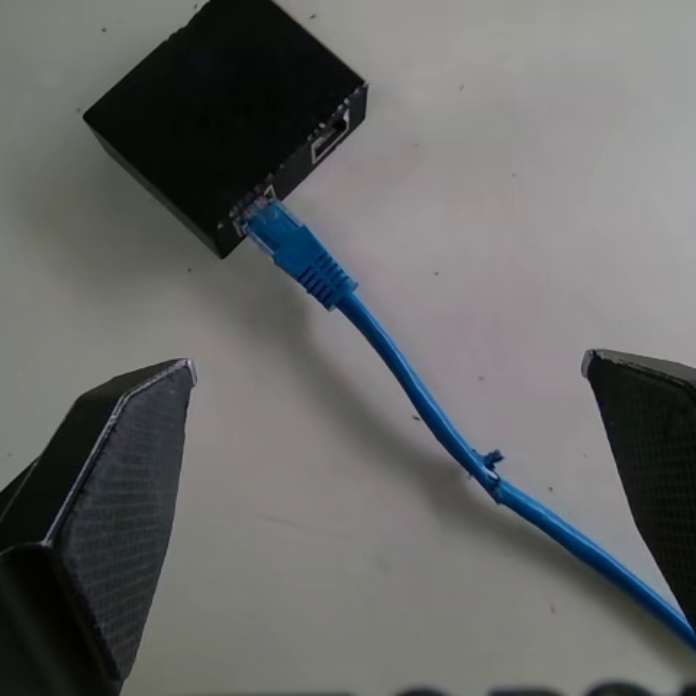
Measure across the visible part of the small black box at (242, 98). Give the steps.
True size ≈ 6.3 cm
Edges: (149, 190), (309, 33)
Apparent size = √((309 − 149)² + (190 − 33)²) = 224 px
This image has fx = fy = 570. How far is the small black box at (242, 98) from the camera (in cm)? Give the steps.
Depth = focal length × true size ÷ apparent size = 570 × 6.3 ÷ 224 = 16.0 cm
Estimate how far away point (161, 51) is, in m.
0.157
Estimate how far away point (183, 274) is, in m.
0.162
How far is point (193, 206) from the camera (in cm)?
15.0
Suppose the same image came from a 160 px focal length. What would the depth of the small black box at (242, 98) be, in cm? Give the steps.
Depth = focal length × true size ÷ apparent size = 160 × 6.3 ÷ 224 = 4.5 cm
